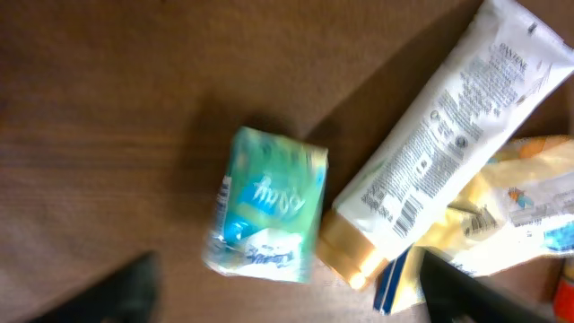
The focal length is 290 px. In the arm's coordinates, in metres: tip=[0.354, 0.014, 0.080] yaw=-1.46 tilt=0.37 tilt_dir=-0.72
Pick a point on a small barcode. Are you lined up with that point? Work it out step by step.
Small barcode: pixel (404, 225)
Spot straight below the gripper: (246, 187)
Offset right in the picture ≈ 0.083 m
Offset up in the picture ≈ -0.016 m
Picture right, in the arm's axes = (cos(yaw), sin(yaw)) = (cos(-1.46), sin(-1.46)) = (0.111, -0.994)
Picture up, in the arm's axes = (-sin(yaw), cos(yaw)) = (0.994, 0.111)
Move = offset right × picture right + offset up × picture up = 0.083 × (0.111, -0.994) + (-0.016) × (0.994, 0.111) = (-0.007, -0.084) m
New position = tip + move = (0.354, 0.014) + (-0.007, -0.084) = (0.347, -0.070) m
Length of the move = √((-0.007)² + (-0.084)²) = 0.084 m
Lined up (within 0.02 m)? 0.084 ≥ 0.02, so no
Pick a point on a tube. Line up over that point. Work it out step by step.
Tube: pixel (508, 63)
Spot straight below the gripper: (246, 187)
Offset right in the picture ≈ 0.170 m
Offset up in the picture ≈ 0.078 m
Picture right, in the arm's axes = (cos(yaw), sin(yaw)) = (cos(-1.46), sin(-1.46)) = (0.111, -0.994)
Picture up, in the arm's axes = (-sin(yaw), cos(yaw)) = (0.994, 0.111)
Move = offset right × picture right + offset up × picture up = 0.170 × (0.111, -0.994) + 0.078 × (0.994, 0.111) = (0.096, -0.160) m
New position = tip + move = (0.354, 0.014) + (0.096, -0.160) = (0.450, -0.146) m
Length of the move = √(0.096² + (-0.160)²) = 0.187 m
Lined up already (within 0.02 m)? 0.187 ≥ 0.02, so no
